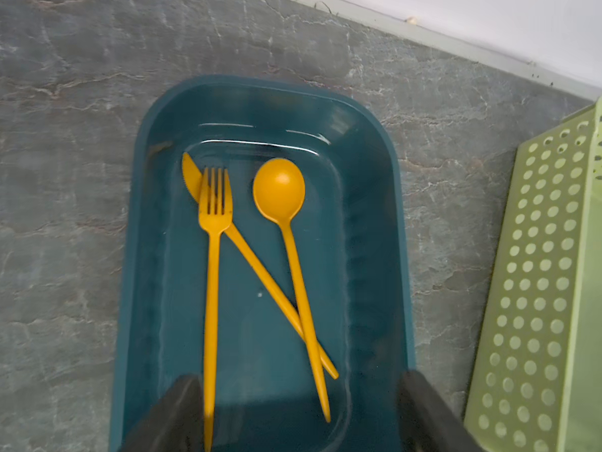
Query: the depth at point <467, 69>?
Result: approximately 356 mm
Query: Which one is closer to the lens, point <385, 165> or point <229, 42>, in this image?
Result: point <385, 165>
Query: Please compute the straight-line distance between point <385, 165> and point <327, 134>.
Result: approximately 51 mm
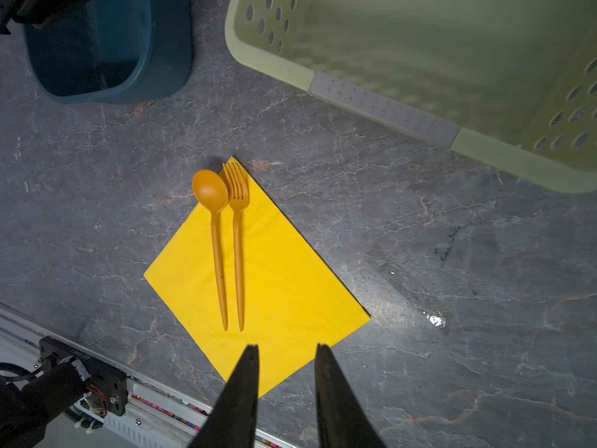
Query: the depth at point <331, 86>?
Result: approximately 137 mm
Query: Which one is closer to the lens, point <36, 208> or point <584, 323>, in this image?
Result: point <584, 323>
Query: Please compute the straight-line distance between point <438, 136> and point <331, 86>.
Result: approximately 60 mm
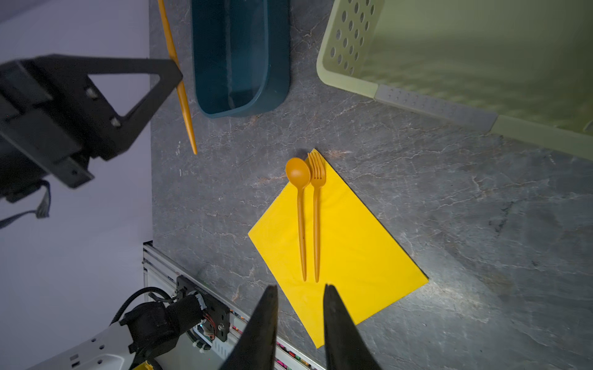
Query: the depth at point <491, 42>?
Result: approximately 189 mm
Query: Which one is closer to the lens, point <256, 27> or point <143, 16>, in this image?
Result: point <256, 27>
Query: Please compute the straight-line distance between point <77, 237> and point <491, 42>.
Result: approximately 850 mm
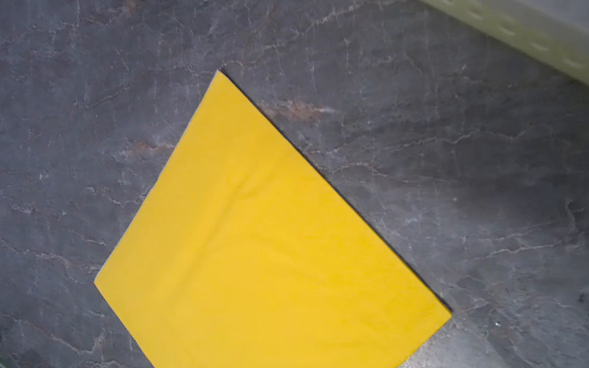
Query: the depth at point <374, 50>?
Result: approximately 195 mm
Query: Which one is closer to the lens, point <342, 165> or point <184, 64>, in this image?
Result: point <342, 165>
Query: Please compute the straight-line distance between point <374, 50> and point <187, 58>.
Result: approximately 135 mm
